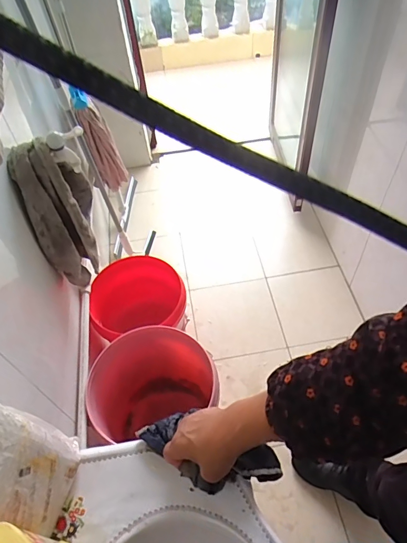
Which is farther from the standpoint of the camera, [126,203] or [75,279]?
[126,203]

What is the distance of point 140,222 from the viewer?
1.784 meters

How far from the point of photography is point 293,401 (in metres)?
0.380

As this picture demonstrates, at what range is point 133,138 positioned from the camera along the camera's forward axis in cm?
195.6

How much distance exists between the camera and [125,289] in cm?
133.3

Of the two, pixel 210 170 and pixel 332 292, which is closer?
pixel 332 292

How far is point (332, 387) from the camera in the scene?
359 mm

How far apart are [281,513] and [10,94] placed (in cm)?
133.9

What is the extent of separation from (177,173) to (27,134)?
38.15 inches

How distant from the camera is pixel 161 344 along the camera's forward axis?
1101 millimetres

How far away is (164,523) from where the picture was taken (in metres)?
0.499

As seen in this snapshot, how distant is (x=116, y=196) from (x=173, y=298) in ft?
1.913

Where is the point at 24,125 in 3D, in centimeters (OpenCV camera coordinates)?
(-50.4, -41.2, 111.9)

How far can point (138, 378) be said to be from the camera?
1.149 m

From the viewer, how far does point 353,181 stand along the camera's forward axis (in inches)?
51.93

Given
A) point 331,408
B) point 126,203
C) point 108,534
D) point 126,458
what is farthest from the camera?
point 126,203

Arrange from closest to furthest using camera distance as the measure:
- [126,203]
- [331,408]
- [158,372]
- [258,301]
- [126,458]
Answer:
[331,408]
[126,458]
[158,372]
[258,301]
[126,203]

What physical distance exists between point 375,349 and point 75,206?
0.718m

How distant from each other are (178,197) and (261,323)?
2.631ft

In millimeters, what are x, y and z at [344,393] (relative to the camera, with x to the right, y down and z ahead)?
(126, 109, 353)

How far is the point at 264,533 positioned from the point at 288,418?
20.2cm

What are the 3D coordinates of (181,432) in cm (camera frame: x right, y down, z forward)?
(-2.6, 19.3, 47.5)
